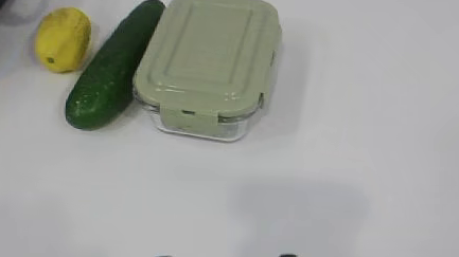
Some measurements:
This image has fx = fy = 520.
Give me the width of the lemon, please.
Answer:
5.0 centimetres.
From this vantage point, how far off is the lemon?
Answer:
46.6 centimetres.
